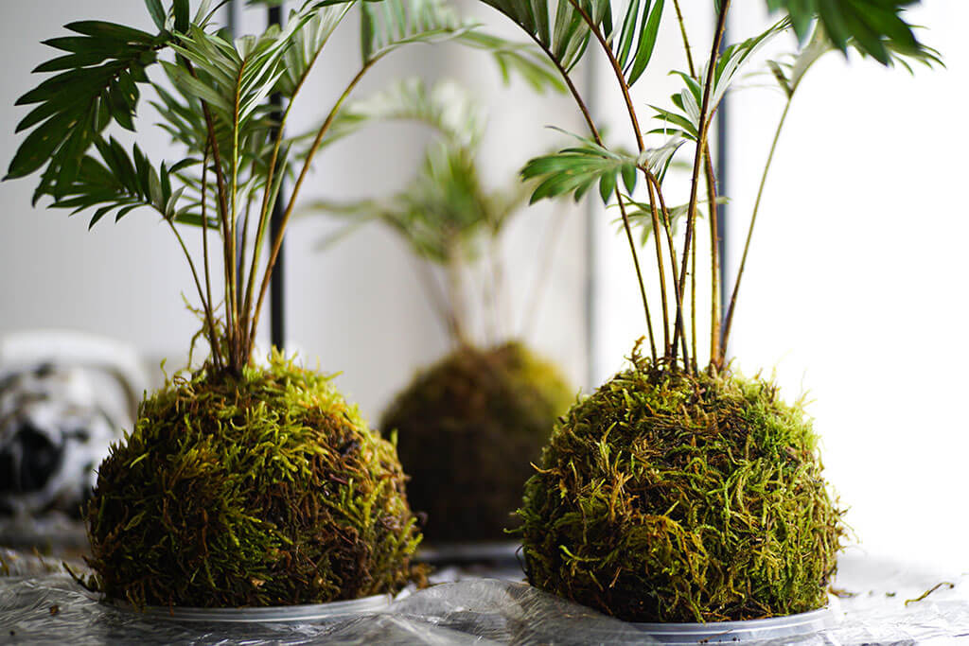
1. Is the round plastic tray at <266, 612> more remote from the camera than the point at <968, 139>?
no
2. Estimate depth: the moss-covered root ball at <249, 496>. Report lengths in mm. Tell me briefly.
Roughly 514mm.
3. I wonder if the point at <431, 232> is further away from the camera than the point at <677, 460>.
yes
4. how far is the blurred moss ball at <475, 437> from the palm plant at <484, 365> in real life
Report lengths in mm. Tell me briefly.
Looks like 59mm.
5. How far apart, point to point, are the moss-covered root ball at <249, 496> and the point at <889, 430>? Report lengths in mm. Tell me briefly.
About 397mm, straight-line.
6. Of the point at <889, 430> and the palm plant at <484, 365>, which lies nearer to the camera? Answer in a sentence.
It's the point at <889, 430>.
